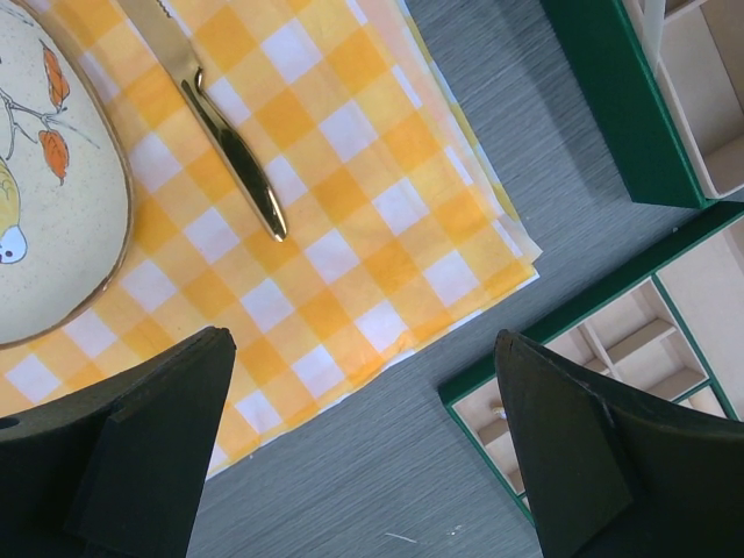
1. The large divided box at pixel (657, 328) right of the gripper? Write 1 for yes and 0 for no.
1
2. Left/right offset of the checkered cloth at pixel (403, 244) with respect to the end effector? A rough figure will do. Write numbers in words.
One inch to the right.
3. What forward distance along the gripper's pointing direction separates the fingertips from the large divided box at pixel (657, 328)? A rough figure will do. Write numbers in words.
Three inches.
4. Work out how far the checkered cloth at pixel (403, 244) is from the camera's viewpoint. A rough figure will do. Write numbers in words.
Eleven inches.
